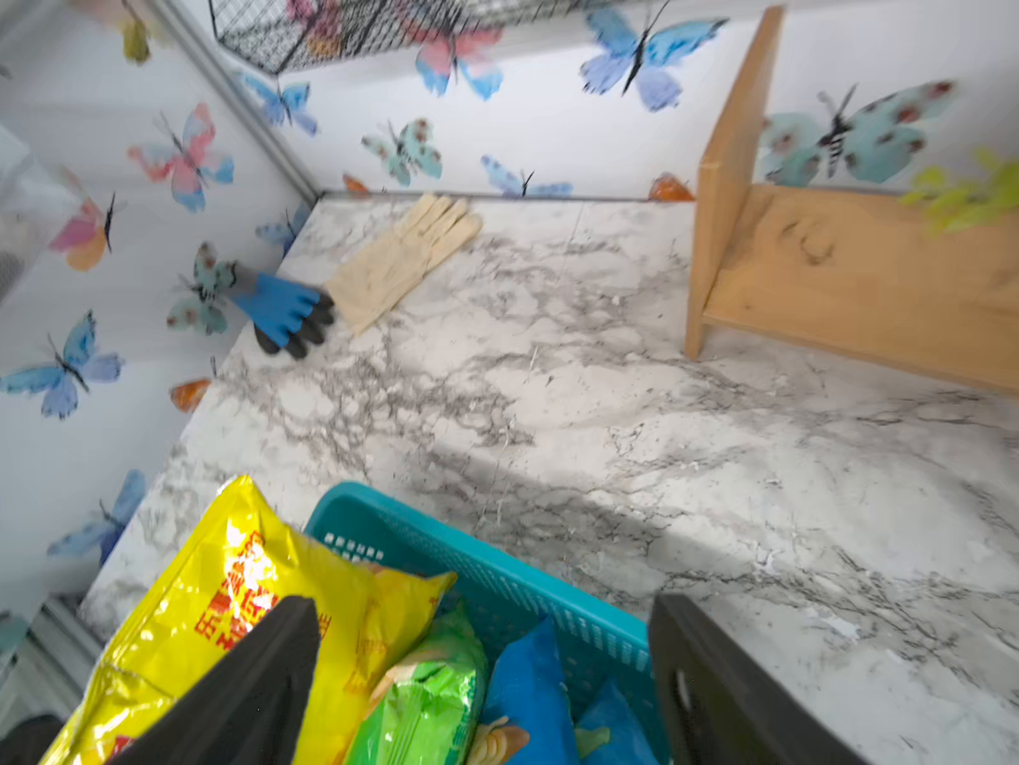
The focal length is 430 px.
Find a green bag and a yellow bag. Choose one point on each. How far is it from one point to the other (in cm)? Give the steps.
Green bag: pixel (425, 707), depth ~ 21.5 cm
Yellow bag: pixel (246, 561), depth ~ 20.3 cm
Gap across the image ~ 11.1 cm
Depth gap = 21.5 - 20.3 = 1.2 cm
Total distance = sqrt(gap across the image**2 + depth gap**2) = sqrt(11.1**2 + 1.2**2) = 11.2 cm
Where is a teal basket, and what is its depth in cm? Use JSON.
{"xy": [361, 521], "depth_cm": 40.3}
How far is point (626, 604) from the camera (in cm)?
36.8
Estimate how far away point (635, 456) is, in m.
0.417
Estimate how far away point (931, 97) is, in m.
0.372
